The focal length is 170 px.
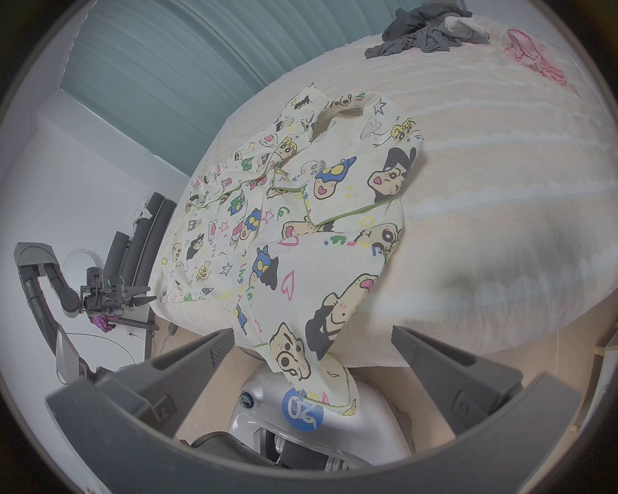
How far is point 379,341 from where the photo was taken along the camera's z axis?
0.113 meters

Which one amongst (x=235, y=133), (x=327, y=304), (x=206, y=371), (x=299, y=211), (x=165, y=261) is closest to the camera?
(x=206, y=371)

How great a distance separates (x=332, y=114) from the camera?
0.678ft

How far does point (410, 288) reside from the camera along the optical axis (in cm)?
10.8

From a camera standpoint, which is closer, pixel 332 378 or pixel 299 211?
pixel 332 378

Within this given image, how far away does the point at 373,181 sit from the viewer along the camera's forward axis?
13.3cm

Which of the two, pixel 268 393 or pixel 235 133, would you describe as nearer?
pixel 268 393

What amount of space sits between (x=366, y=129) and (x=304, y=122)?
4.82 inches

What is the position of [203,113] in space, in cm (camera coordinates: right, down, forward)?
(-106.9, -136.0, 121.9)

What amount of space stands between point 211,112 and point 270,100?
50.70 inches

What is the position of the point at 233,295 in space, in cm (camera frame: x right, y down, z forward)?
(-9.4, 6.1, 19.3)

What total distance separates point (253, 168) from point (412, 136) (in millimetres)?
296

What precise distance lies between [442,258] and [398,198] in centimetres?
6.4

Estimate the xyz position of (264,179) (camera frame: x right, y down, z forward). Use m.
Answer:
(-0.076, -0.115, 0.265)

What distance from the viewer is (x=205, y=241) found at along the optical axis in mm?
299

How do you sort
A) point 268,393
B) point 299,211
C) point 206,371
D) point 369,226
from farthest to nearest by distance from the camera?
point 268,393 → point 299,211 → point 369,226 → point 206,371

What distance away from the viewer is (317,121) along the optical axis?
217 millimetres

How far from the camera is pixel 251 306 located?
16.9 centimetres

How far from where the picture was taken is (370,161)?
0.133 m

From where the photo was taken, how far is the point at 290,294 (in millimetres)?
126

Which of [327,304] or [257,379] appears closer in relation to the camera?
[327,304]

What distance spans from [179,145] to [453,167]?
2477 millimetres

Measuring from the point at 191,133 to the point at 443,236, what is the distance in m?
2.313
